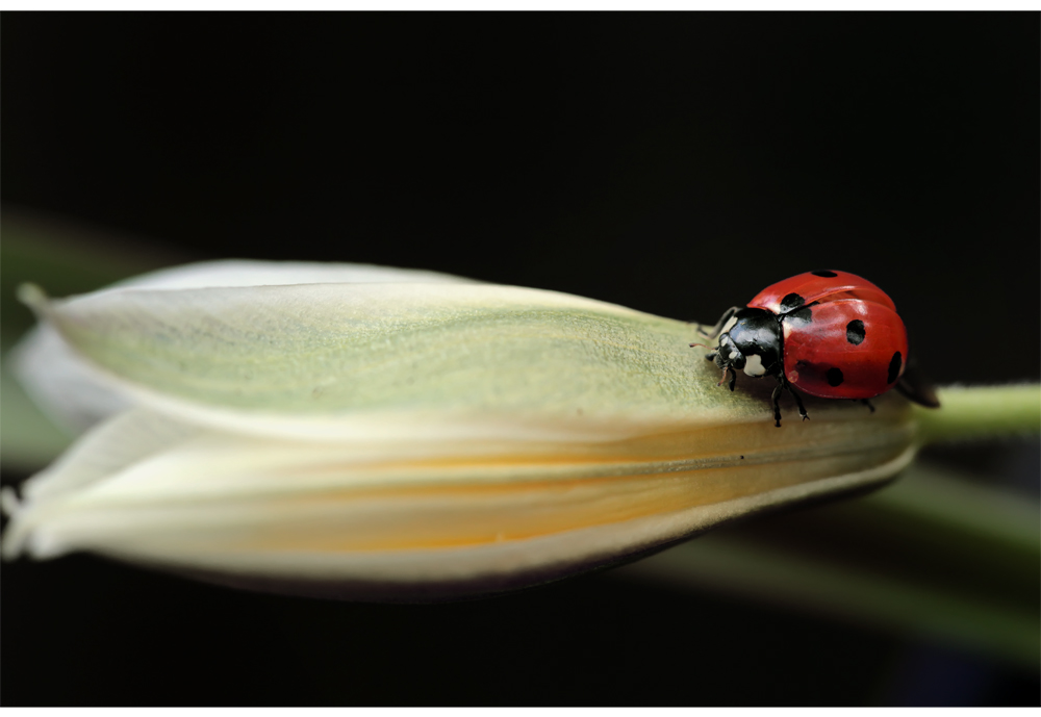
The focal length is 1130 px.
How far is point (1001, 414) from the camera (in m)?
0.043
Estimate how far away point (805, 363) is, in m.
0.042
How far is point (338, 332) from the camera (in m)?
0.038
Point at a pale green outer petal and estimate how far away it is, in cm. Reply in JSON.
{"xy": [402, 362], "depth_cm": 3.7}
